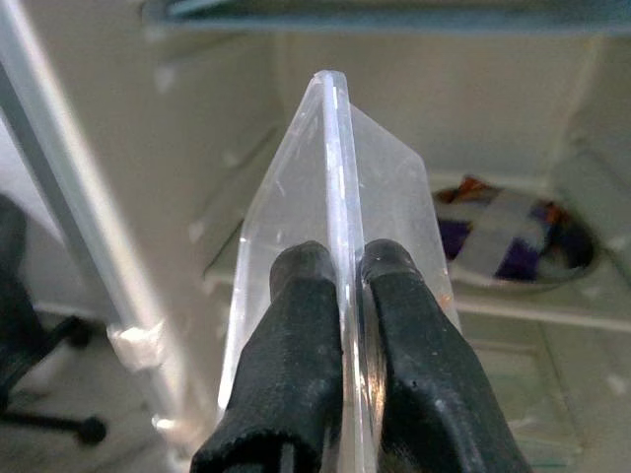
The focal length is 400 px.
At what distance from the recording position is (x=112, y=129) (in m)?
0.236

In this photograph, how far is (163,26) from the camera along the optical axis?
257 millimetres

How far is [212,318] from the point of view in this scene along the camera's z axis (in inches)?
15.10

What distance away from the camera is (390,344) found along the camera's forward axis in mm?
61

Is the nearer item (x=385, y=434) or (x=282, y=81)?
(x=385, y=434)

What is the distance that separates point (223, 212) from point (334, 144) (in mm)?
285

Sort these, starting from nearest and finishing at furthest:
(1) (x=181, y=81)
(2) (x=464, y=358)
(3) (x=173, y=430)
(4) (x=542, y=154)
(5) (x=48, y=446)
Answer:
(2) (x=464, y=358), (1) (x=181, y=81), (3) (x=173, y=430), (4) (x=542, y=154), (5) (x=48, y=446)

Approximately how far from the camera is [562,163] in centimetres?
47.3

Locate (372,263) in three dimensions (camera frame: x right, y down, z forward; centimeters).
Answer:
(1.2, 0.6, 8.5)

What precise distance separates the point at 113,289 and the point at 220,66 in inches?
8.18

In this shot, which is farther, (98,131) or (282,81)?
(282,81)

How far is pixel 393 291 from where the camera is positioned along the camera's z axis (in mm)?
71

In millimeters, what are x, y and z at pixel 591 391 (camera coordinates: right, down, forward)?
(272, 155, 395)

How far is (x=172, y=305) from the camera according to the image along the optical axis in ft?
1.042

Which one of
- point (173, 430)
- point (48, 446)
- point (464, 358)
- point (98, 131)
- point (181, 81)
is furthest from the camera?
point (48, 446)

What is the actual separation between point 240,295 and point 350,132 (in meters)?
0.128

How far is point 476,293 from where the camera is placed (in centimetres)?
32.0

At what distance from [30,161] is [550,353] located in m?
0.547

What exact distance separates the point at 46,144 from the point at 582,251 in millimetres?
398

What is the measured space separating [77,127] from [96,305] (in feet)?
0.439

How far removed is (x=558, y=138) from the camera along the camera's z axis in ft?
1.537

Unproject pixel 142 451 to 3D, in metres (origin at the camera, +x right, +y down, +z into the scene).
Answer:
(-0.374, 0.463, 0.847)
